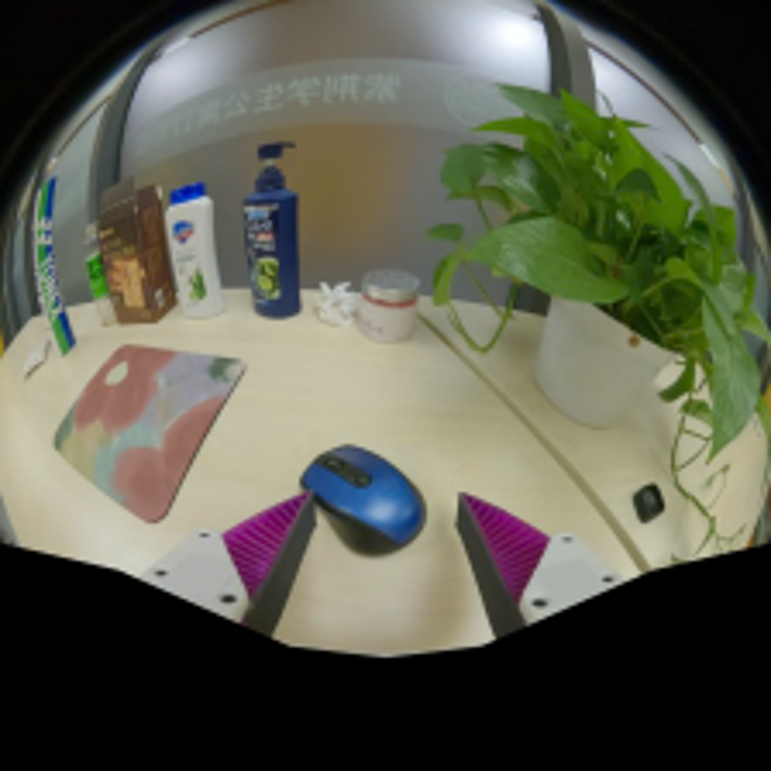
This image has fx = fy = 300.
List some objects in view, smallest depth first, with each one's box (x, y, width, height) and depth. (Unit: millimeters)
blue computer mouse: [299, 444, 128, 110], 175 mm
white bottle: [165, 182, 59, 135], 277 mm
dark blue pump bottle: [244, 141, 55, 176], 288 mm
glass jar: [358, 268, 62, 76], 336 mm
white flower-shaped ornament: [317, 282, 41, 45], 384 mm

